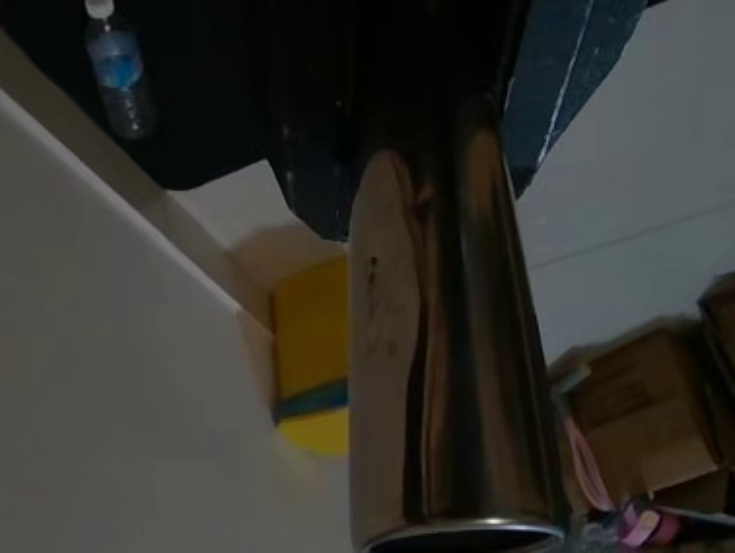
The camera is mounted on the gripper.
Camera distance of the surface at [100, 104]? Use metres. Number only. 1.043
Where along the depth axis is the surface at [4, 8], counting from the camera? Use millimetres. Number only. 904
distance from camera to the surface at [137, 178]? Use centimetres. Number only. 114.8
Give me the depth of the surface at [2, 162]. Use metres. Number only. 0.865
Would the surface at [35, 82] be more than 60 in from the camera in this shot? No.
